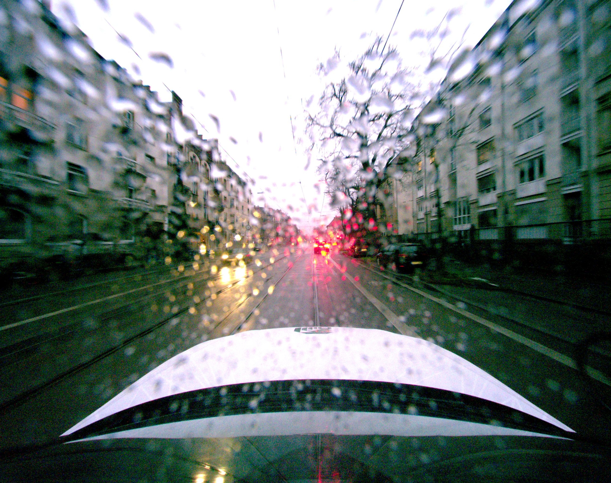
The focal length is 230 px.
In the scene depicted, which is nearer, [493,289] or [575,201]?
[493,289]

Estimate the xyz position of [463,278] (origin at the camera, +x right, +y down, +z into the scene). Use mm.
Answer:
(5464, 1350, 8110)

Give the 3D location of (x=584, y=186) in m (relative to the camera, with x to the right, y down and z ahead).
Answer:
(15.02, -2.88, 12.50)

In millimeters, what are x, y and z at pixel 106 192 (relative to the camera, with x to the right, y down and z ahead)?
(-16643, -3816, 18718)

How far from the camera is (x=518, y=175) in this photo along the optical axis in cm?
2052

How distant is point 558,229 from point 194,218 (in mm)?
36353

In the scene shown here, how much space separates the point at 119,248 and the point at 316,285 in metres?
19.8

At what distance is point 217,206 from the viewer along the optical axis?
4140 centimetres

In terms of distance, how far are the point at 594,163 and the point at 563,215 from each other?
2.98 metres

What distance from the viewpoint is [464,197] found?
75.4 ft

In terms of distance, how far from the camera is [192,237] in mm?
32346

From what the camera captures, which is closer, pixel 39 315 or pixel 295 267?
pixel 39 315

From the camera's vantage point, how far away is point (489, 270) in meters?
10.2

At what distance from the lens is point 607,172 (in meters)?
11.6

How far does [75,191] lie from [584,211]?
34.8 m

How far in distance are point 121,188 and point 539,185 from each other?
34.7 metres

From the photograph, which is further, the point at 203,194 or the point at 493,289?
the point at 203,194

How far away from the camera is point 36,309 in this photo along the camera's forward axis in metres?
5.81

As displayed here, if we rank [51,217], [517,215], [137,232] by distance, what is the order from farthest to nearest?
[137,232], [517,215], [51,217]

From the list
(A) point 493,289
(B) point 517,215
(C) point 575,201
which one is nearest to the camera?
(A) point 493,289

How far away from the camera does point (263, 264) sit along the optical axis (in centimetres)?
1625

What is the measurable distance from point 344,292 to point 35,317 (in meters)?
7.47

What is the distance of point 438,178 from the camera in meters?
8.95
